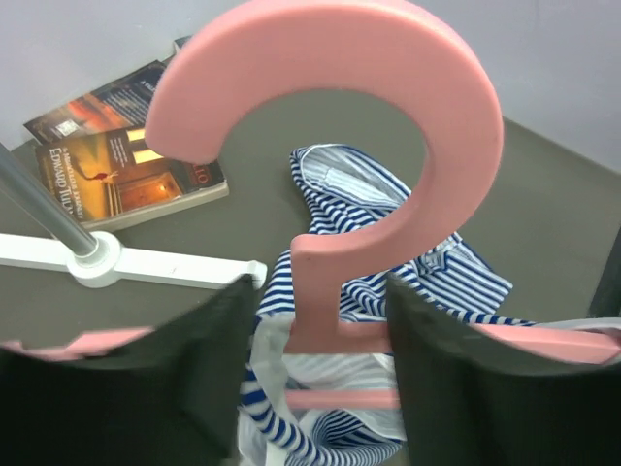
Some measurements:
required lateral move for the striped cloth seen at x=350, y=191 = right
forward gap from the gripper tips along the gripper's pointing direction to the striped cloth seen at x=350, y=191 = 254 mm
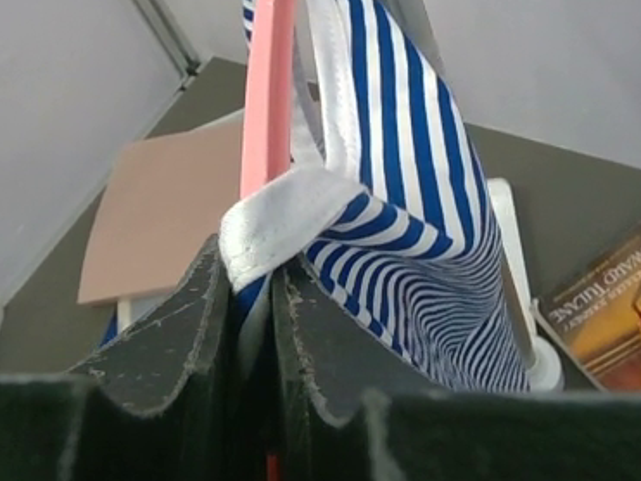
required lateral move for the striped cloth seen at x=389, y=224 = right
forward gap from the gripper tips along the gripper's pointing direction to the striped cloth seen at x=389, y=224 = 5 mm
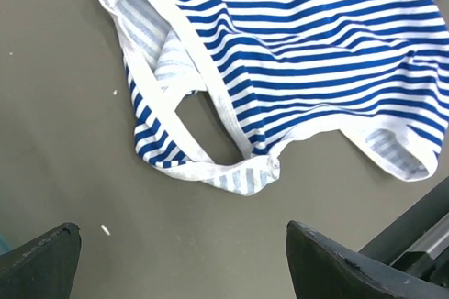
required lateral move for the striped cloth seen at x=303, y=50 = right
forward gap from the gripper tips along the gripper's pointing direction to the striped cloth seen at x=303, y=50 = 154 mm
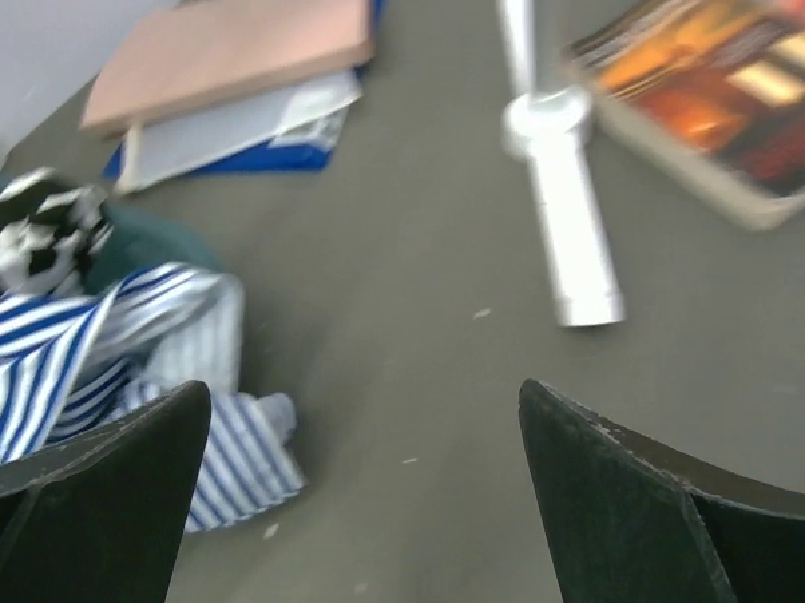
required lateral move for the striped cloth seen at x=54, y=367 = left
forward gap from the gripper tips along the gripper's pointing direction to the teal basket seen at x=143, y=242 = 173 mm
